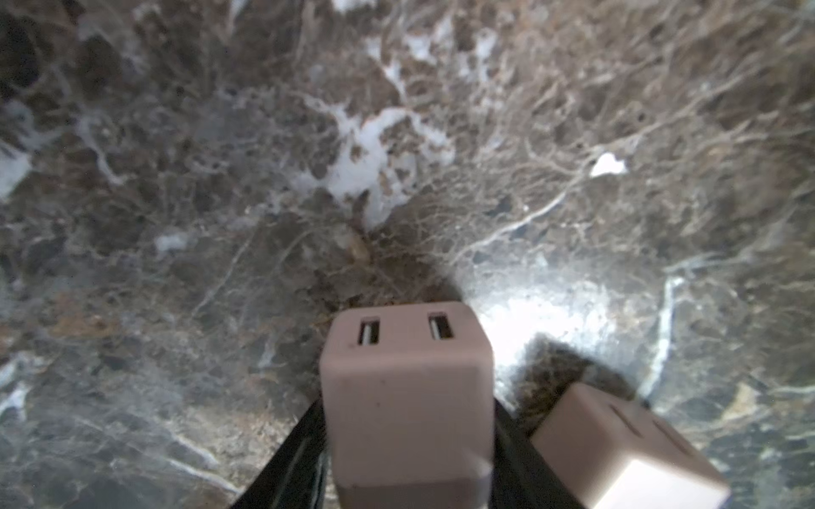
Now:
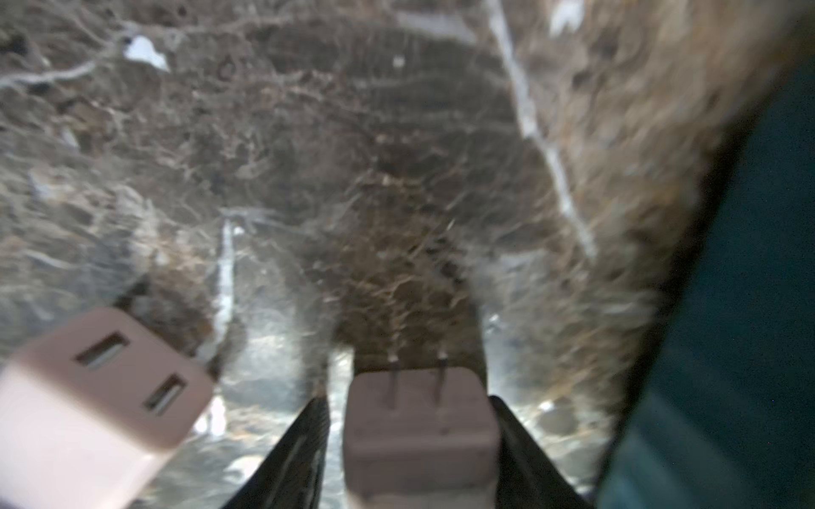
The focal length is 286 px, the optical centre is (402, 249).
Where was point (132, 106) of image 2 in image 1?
[593, 214]
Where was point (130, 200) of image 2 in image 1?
[587, 291]
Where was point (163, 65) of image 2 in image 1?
[622, 169]
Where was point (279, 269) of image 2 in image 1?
[714, 300]
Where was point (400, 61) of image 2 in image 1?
out of view
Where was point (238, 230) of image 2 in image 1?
[679, 281]
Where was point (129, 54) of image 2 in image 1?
[593, 172]
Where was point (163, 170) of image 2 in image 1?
[616, 256]
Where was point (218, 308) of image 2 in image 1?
[656, 352]
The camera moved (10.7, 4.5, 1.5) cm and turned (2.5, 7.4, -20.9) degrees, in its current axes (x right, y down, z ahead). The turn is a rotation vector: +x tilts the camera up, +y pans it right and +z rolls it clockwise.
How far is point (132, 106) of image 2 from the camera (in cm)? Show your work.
Match in image 1: (593, 214)
Lens distortion: small, but non-square pixels can throw off triangulation
Estimated depth ≈ 6.9 cm
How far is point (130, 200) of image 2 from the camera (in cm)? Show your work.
Match in image 1: (587, 291)
Lens distortion: small
With the camera's turn undone = (587, 291) rotated by (-2.5, -7.4, 20.9) degrees = (514, 354)
Parallax in x = 514 - 130 = 384 px
Pixels from centre = 514 - 402 = 112 px
Depth = (focal length * move right - pixels from centre * move ahead) / parallax = (286 * 10.7 - 112 * 1.5) / 384 = (3060.2 - 168) / 384 = 2892.2 / 384 = 7.5 cm
